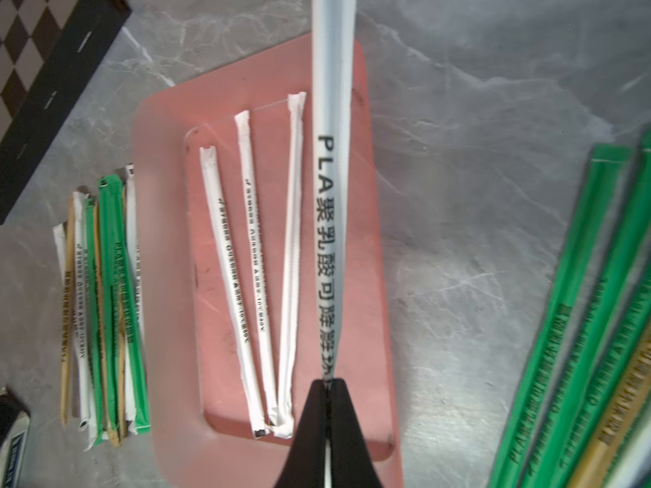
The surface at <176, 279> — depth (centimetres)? 23.6
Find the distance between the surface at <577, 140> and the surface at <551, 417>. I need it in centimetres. 14.5
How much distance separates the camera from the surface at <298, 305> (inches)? 8.1
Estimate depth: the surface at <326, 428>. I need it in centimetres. 7.4
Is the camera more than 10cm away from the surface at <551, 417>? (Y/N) Y
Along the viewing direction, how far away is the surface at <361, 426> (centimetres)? 19.4
